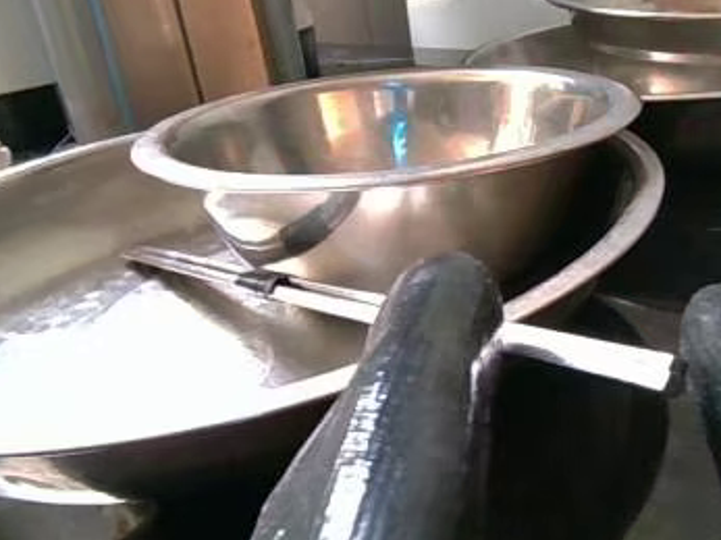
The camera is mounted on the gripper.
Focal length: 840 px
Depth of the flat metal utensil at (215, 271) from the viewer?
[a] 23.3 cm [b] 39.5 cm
[a] 23.3 cm

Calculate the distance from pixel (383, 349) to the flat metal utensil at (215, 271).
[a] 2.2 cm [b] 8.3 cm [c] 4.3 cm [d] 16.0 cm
[d] 16.0 cm

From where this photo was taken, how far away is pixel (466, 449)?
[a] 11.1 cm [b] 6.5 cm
[b] 6.5 cm

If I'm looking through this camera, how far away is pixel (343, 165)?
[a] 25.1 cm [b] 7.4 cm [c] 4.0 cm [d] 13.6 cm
[a] 25.1 cm

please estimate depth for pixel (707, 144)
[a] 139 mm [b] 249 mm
[b] 249 mm

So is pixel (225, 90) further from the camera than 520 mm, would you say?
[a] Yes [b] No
[b] No

